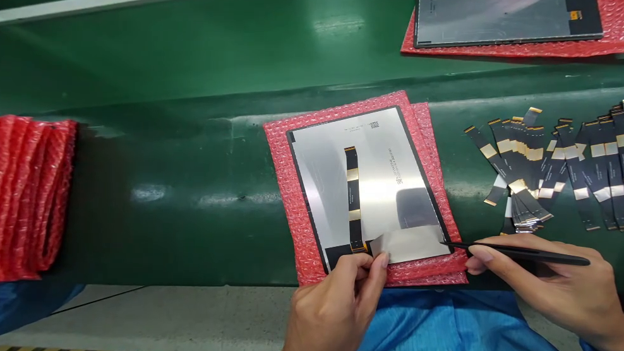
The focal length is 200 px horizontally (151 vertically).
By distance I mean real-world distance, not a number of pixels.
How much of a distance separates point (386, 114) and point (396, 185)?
0.117 m

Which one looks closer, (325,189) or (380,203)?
(380,203)

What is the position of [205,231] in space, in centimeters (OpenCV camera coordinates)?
(-13.2, 10.0, 32.3)

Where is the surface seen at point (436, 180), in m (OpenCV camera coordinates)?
(0.136, 0.006, 0.195)

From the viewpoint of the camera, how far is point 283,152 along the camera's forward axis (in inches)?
11.26

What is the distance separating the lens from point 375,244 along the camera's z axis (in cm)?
19.4

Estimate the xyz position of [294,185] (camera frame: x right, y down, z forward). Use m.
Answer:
(-0.020, 0.018, 0.270)

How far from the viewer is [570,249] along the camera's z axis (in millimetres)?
88

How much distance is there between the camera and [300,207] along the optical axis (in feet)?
0.859

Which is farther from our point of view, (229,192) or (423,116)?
(229,192)

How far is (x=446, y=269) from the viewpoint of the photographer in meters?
0.169

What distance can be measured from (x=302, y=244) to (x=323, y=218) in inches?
1.90

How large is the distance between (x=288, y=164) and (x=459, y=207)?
222 millimetres

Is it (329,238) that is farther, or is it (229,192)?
(229,192)

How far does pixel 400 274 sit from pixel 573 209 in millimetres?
215

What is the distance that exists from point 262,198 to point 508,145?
0.322 metres

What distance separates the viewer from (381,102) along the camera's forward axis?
240mm

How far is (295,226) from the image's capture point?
0.259m

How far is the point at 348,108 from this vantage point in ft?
0.851

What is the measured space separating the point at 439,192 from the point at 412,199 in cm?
3.4

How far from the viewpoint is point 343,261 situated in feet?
0.580
